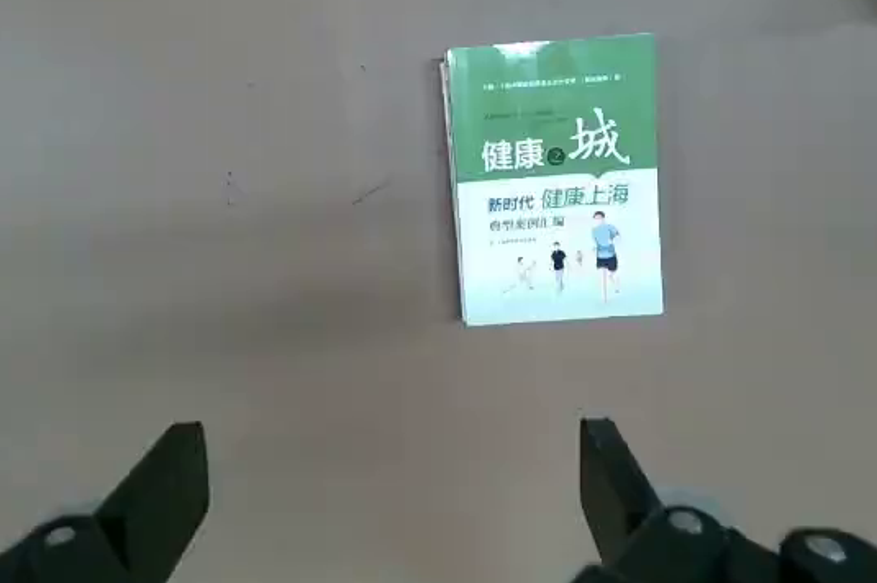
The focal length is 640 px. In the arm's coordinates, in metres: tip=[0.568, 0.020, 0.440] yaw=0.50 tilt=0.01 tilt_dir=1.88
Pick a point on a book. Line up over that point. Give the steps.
Book: at (549, 120)
Going straight down, the gripper lands at: (424, 212)
Error right in the image ≈ 0.106 m
Error up in the image ≈ 0.082 m
Image right, in the arm's axes = (cos(yaw), sin(yaw)) = (cos(0.50), sin(0.50)) = (0.878, 0.479)
Image up, in the arm's axes = (-sin(yaw), cos(yaw)) = (-0.479, 0.878)
Move = error right × image right + error up × image up = 0.106 × (0.878, 0.479) + 0.082 × (-0.479, 0.878) = (0.054, 0.123) m
Goal = tip + move = (0.568, 0.020) + (0.054, 0.123) = (0.622, 0.143) m
Length of the move = √(0.054² + 0.123²) = 0.134 m
Lined up to begin with (within 0.02 m)? 0.134 ≥ 0.02, so no
